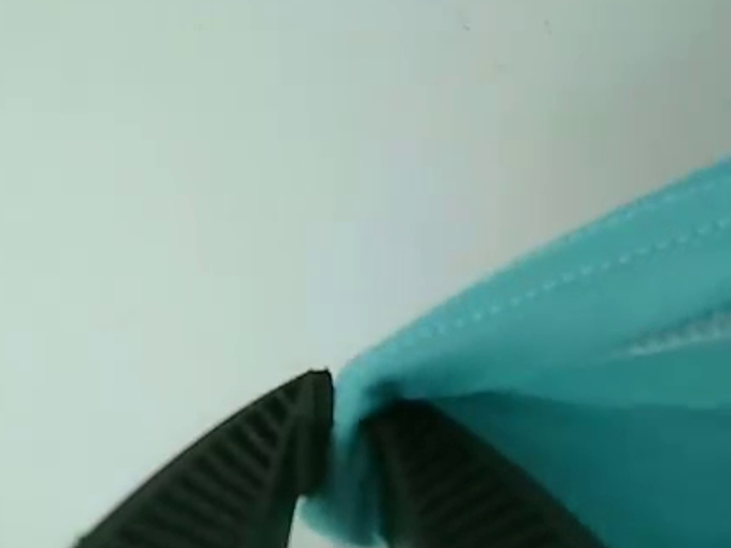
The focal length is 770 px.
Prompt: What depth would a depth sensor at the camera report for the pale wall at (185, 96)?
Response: About 0.303 m from the camera.

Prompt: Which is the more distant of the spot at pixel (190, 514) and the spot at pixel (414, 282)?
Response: That's the spot at pixel (414, 282).

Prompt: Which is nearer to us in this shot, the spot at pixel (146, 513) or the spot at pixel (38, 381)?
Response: The spot at pixel (146, 513) is closer to the camera.

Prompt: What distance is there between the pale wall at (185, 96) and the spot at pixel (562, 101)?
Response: I get 0.152 m.

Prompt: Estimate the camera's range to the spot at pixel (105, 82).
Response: I'd say 0.301 m.

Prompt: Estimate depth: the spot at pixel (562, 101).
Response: 0.311 m from the camera.

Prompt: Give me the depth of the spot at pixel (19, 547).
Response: That's 0.388 m.

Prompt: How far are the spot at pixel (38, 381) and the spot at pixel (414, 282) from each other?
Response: Around 0.175 m.

